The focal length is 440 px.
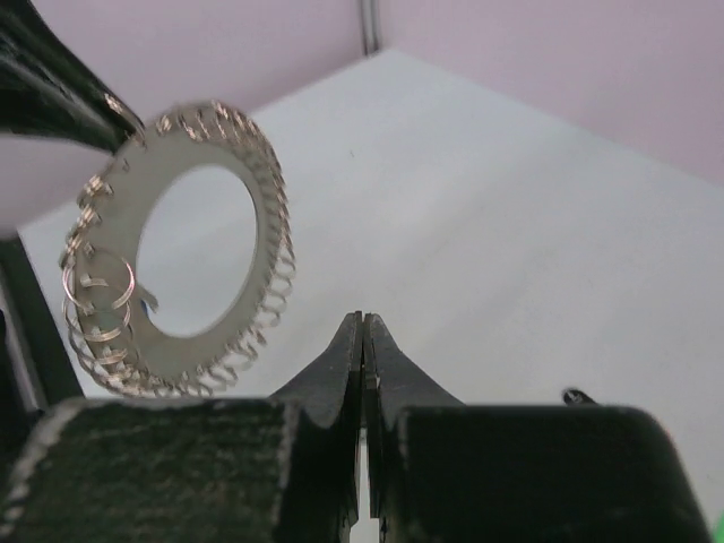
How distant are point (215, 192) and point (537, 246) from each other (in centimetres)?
42.8

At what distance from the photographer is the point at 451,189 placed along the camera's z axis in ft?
1.871

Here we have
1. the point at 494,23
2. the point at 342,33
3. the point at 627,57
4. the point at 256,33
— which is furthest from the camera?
the point at 342,33

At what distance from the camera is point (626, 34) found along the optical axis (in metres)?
0.515

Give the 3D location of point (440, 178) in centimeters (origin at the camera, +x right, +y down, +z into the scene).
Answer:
(9.8, -12.8, 58.7)

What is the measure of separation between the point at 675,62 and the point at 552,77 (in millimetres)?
157

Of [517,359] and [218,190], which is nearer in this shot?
[517,359]

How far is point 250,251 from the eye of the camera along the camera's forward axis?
537 mm

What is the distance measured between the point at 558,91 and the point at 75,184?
731 millimetres

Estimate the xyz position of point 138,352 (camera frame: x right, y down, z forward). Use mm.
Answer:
(-94, 32, 182)

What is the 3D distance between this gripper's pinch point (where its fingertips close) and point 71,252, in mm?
107

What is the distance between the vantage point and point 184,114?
0.181m

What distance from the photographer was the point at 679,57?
1.599ft

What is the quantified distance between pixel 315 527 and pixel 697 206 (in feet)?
2.004

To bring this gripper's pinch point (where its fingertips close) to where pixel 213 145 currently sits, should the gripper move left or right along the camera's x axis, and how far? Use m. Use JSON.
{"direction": "left", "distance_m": 0.067}

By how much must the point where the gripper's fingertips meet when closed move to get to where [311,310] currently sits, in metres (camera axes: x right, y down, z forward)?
(-0.058, 0.022, 0.322)

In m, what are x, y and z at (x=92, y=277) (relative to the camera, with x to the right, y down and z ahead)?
(-0.101, 0.001, 0.162)

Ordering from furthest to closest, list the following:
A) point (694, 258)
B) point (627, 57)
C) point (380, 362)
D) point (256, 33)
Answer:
1. point (256, 33)
2. point (627, 57)
3. point (694, 258)
4. point (380, 362)

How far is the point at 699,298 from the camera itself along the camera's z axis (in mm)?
433

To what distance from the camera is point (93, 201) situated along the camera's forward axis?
15.9 centimetres

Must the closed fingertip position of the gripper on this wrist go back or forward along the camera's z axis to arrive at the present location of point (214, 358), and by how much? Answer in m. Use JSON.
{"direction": "forward", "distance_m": 0.067}

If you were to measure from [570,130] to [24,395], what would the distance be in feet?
2.416

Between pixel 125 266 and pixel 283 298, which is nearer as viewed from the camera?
pixel 125 266

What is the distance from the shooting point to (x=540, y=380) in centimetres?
39.7

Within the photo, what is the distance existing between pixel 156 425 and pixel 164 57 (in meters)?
0.759

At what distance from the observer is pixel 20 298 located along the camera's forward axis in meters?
0.533

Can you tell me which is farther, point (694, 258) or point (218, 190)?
point (218, 190)
